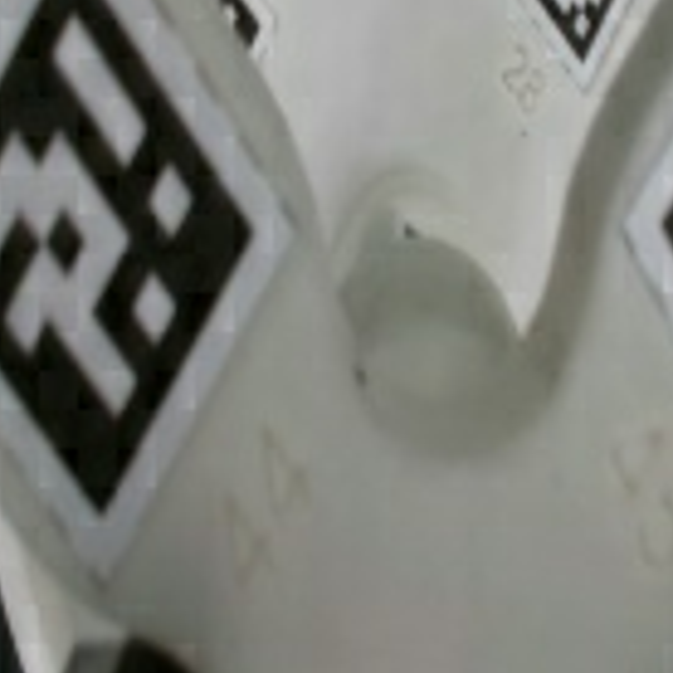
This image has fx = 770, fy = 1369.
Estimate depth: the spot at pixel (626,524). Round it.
The spot at pixel (626,524) sits about 6 centimetres away.
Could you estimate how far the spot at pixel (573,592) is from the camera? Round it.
6 centimetres, roughly.
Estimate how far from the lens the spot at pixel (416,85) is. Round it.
Close to 18 centimetres.
